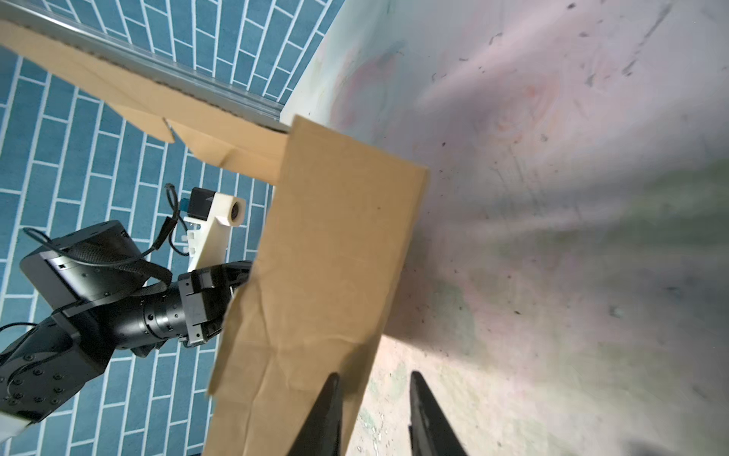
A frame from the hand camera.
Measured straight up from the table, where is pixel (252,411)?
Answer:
0.126 m
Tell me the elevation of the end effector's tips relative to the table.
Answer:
0.095 m
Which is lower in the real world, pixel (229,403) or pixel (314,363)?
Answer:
pixel (314,363)
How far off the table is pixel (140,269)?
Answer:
0.196 m
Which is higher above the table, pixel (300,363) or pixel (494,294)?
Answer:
pixel (300,363)
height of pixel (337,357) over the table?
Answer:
0.100 m
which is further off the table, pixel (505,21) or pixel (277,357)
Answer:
pixel (277,357)
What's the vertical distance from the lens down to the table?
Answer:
0.152 m
